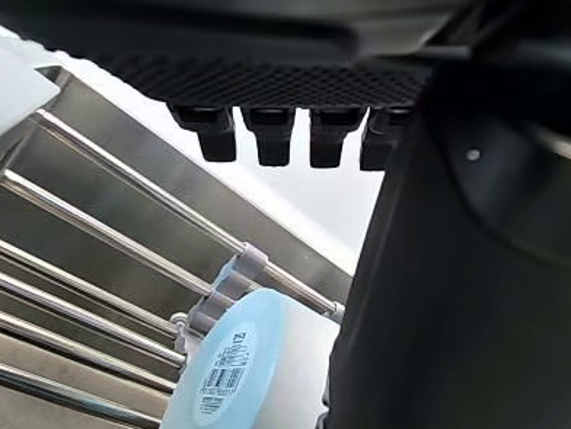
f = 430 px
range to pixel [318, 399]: 11 centimetres
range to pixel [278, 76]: 7 centimetres
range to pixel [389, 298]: 6 centimetres
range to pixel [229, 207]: 40 centimetres
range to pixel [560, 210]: 5 centimetres
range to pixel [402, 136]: 6 centimetres
